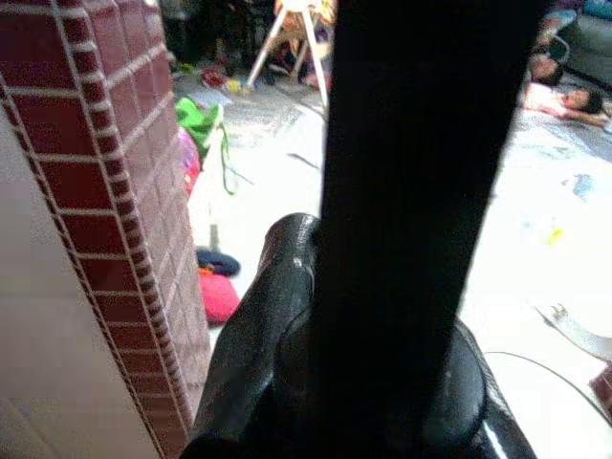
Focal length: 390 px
Looking through the camera, point (201, 158) is about 85cm away.
From the lens, point (26, 165) is about 32cm away.
The distance from the camera to point (576, 439) is 80cm.
From where the picture was taken, point (66, 273) is about 39cm away.
The depth of point (546, 321) is 101cm.
The distance from point (576, 439) to point (26, 165) is 104cm.
